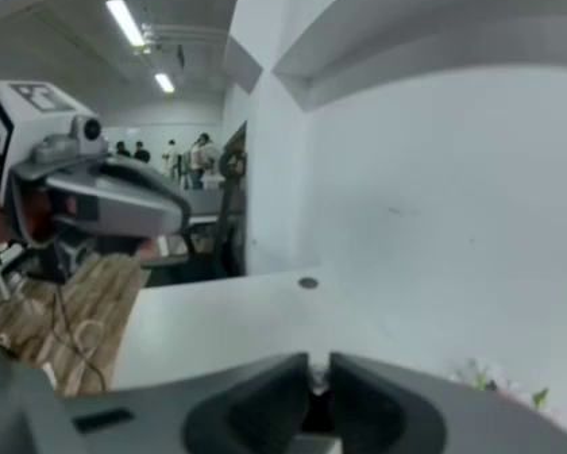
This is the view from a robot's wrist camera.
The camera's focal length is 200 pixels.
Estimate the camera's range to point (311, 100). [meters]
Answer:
0.742 meters
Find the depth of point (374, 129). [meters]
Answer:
0.439 meters
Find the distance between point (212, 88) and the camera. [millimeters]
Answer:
4540 millimeters
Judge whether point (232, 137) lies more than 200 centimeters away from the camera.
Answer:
yes
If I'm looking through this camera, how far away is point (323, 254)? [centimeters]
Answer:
69.8 centimeters
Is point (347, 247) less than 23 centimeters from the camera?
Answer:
no
